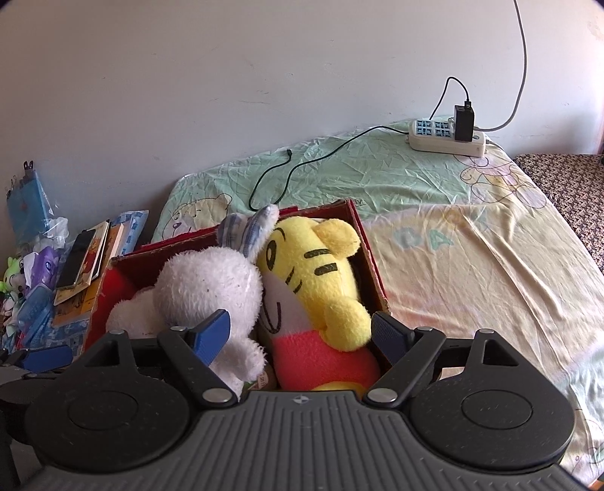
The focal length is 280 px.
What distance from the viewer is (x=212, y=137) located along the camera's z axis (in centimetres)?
59.9

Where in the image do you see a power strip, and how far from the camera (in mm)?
(446, 138), 480 mm

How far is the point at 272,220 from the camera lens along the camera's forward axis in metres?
0.208

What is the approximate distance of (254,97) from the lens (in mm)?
544

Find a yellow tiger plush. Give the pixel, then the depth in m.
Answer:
(313, 272), 0.182 m

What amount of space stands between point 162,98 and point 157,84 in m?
0.036

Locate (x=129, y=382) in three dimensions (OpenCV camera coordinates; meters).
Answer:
(-0.042, 0.034, 0.053)

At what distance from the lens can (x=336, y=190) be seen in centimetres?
48.4

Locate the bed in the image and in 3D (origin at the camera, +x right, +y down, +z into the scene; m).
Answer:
(472, 242), at (0.241, -0.003, 0.350)

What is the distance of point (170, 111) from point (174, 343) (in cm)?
61.5

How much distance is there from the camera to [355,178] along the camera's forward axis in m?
0.498

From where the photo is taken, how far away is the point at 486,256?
0.329 metres

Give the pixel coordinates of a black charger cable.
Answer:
(301, 164)

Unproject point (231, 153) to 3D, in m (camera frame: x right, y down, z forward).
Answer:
(-0.169, -0.216, 0.633)

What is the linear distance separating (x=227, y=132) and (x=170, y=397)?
632 mm

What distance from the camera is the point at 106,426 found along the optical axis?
38mm

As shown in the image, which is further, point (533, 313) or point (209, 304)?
point (533, 313)

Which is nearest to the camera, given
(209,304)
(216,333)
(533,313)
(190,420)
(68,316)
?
(190,420)

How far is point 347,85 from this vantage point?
21.40 inches

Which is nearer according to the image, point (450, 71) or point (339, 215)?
point (339, 215)

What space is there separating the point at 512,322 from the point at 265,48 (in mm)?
621
